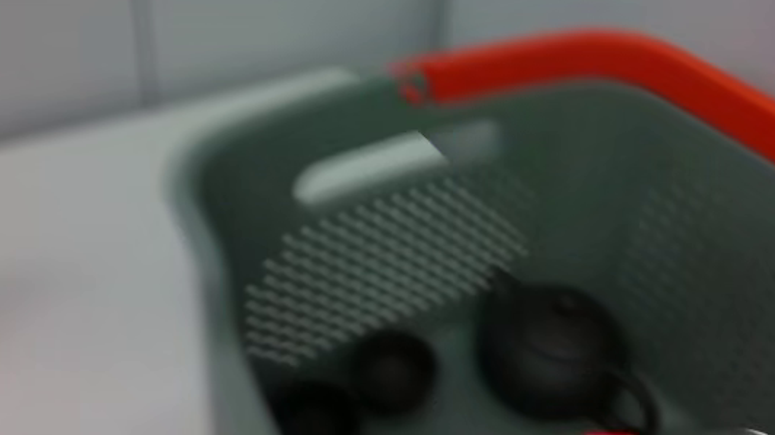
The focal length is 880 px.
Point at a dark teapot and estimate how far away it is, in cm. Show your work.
Pixel: (552, 349)
Opposite edges: (558, 419), (586, 296)
Size in the image = sqrt((586 - 558)^2 + (419 - 296)^2) = 126 px
Physical size ≈ 6.6 cm
Distance = focal length * physical size / size in the image = 880 * 6.6 / 126 = 46.1 cm
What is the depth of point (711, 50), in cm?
51.2
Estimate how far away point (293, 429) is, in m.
0.437
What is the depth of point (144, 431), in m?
0.450
